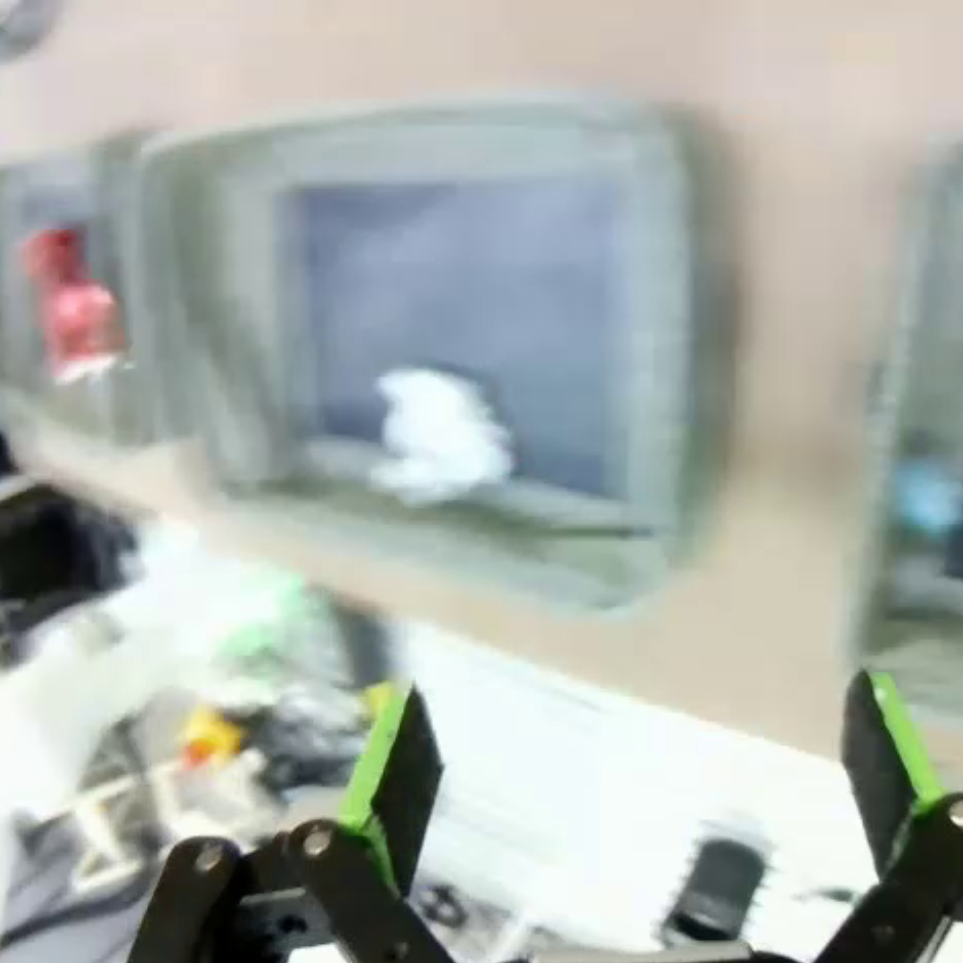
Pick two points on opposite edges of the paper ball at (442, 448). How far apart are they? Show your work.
True span ≈ 7.0 cm
Endpoints: (442, 369), (442, 503)
Apparent span = 503 − 369 = 134 px
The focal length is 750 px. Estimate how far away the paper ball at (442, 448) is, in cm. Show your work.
Distance from the camera = focal length × true span ÷ apparent span = 750 × 7.0 ÷ 134 = 39.2 cm
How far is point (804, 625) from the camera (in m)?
0.373
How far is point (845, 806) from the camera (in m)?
0.575
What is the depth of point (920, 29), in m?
0.242
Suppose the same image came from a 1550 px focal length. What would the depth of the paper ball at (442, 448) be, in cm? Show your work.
Distance from the camera = focal length × true span ÷ apparent span = 1550 × 7.0 ÷ 134 = 81.0 cm
